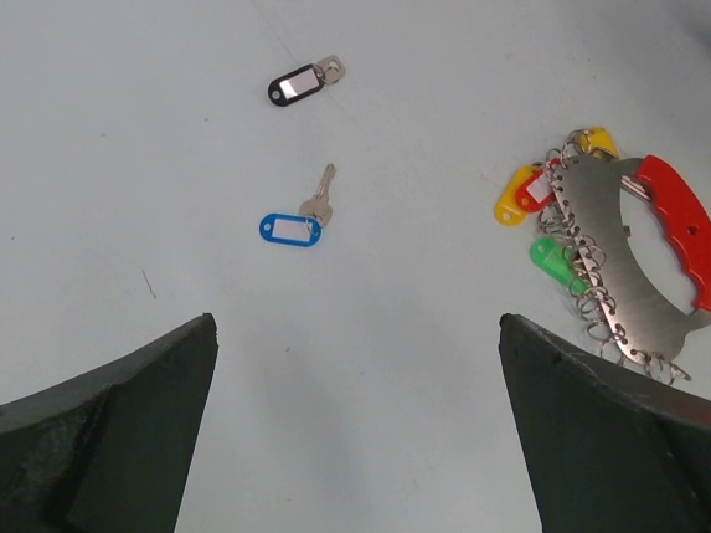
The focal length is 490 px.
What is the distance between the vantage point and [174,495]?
11.7 cm

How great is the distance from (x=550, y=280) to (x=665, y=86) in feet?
0.57

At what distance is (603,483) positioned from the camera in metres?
0.09

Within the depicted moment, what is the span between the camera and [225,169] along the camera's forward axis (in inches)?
15.39

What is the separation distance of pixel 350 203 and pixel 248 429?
0.18m

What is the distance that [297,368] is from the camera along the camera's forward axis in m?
0.34

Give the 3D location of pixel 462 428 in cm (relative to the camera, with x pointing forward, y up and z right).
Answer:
(31.6, -10.6, 7.0)

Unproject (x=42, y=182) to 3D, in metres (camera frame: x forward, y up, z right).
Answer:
(0.413, 0.072, -0.266)

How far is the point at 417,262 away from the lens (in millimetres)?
348

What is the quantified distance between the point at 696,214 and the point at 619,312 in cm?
8.6

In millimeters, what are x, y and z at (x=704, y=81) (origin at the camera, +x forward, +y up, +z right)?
(350, 136, 256)

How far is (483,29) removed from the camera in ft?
1.28

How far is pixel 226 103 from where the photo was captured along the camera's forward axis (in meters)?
0.41

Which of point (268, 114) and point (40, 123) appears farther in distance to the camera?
point (40, 123)

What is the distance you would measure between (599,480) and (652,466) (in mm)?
18

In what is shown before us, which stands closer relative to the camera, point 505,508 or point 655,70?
point 505,508

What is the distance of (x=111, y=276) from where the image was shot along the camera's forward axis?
0.38 metres

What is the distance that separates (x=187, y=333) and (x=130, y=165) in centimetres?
32.8

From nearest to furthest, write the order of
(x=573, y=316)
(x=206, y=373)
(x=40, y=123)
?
(x=206, y=373)
(x=573, y=316)
(x=40, y=123)

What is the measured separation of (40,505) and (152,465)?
0.04 meters

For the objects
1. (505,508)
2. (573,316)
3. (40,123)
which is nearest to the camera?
(505,508)

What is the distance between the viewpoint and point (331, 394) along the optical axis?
333 mm

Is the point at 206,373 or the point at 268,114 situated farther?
the point at 268,114
